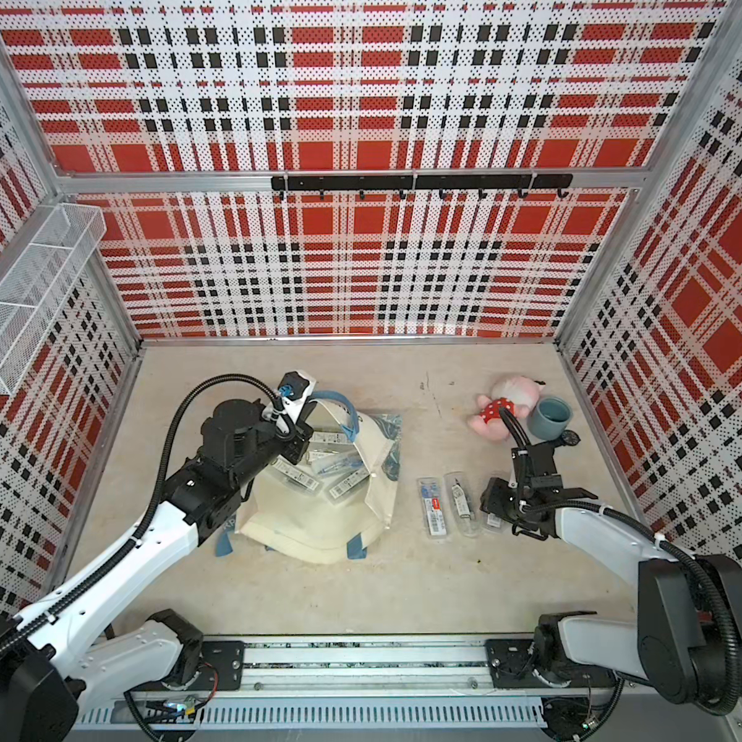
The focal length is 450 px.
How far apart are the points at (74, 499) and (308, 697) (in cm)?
64.5
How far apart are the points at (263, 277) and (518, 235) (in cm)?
61.5
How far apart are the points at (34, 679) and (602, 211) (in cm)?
120.9
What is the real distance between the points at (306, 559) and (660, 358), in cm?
80.8
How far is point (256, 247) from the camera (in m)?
1.067
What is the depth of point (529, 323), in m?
1.233
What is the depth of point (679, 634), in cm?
42.1
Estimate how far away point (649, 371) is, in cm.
95.0
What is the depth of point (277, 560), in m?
0.858
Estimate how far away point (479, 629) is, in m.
0.797
